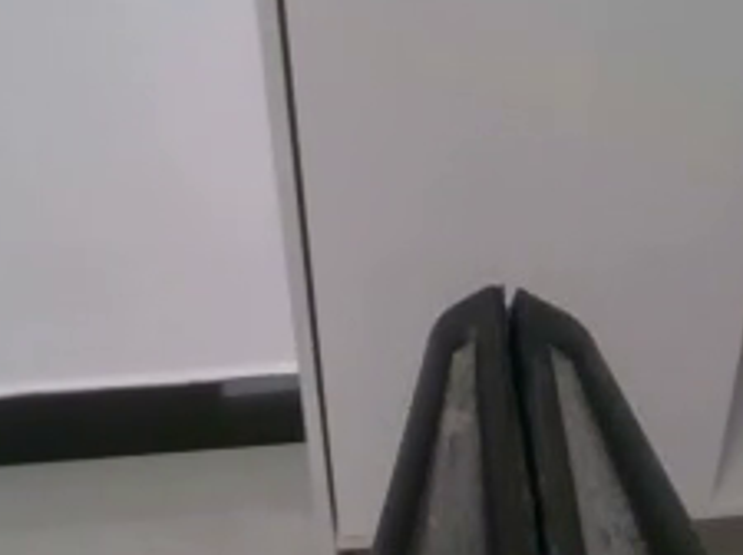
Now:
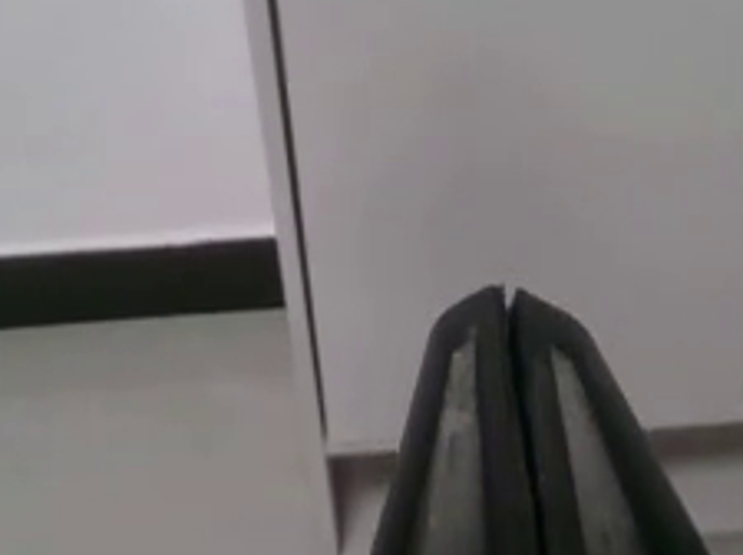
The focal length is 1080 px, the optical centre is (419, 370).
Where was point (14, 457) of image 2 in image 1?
out of view
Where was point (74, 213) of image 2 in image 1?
[110, 351]
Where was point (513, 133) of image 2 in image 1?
[494, 247]
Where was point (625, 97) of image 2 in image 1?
[587, 216]
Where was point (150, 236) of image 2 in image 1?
[177, 372]
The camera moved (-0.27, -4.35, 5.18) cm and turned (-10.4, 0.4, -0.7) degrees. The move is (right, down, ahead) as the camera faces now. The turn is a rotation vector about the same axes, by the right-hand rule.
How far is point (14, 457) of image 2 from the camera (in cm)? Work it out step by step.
Match in image 1: out of view, so can't triangulate
Estimated depth ≈ 55.9 cm
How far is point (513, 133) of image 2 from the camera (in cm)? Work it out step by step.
Match in image 1: (494, 247)
Lens distortion: small
With the camera's turn undone = (494, 247) rotated by (10.4, -0.4, 0.7) degrees = (492, 43)
Parallax in y = 43 - 133 = -90 px
Pixels from centre = 43 - 370 = -327 px
Depth = (focal length × move down - pixels from centre × move ahead) / parallax = (1080 × (-4.35) - (-327) × 5.18) / (-90) = (-4698 - (-1693.86)) / (-90) = -3004.14 / (-90) = 33.4 cm
